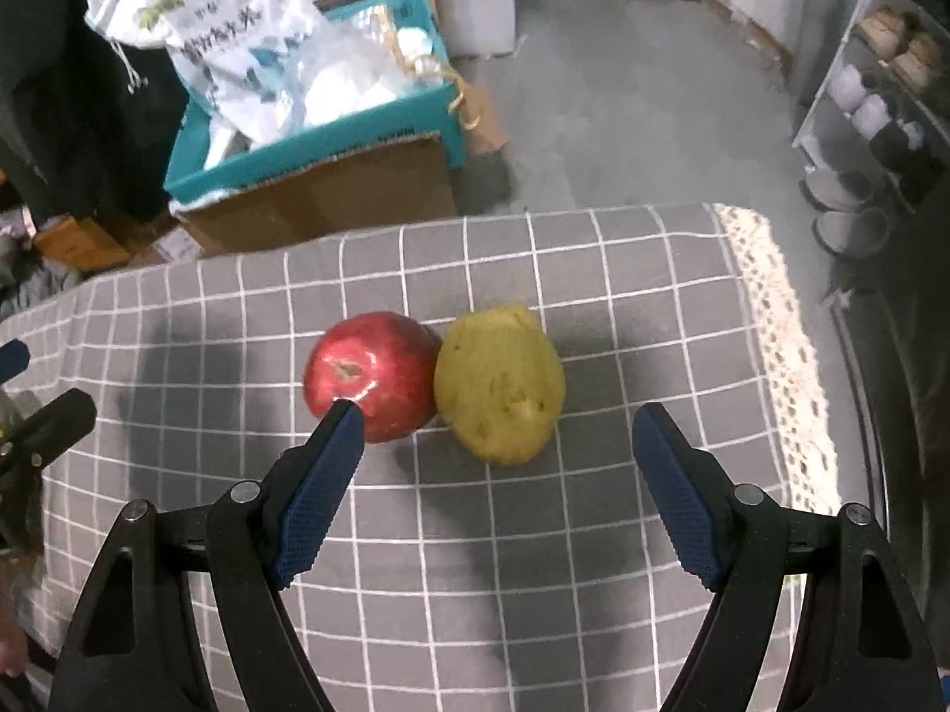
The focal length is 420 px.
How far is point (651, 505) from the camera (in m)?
0.19
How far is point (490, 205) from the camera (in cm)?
75.0
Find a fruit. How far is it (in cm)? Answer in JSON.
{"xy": [500, 383], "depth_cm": 17.7}
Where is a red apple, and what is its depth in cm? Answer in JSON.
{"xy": [378, 359], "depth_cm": 18.8}
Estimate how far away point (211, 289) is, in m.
0.26
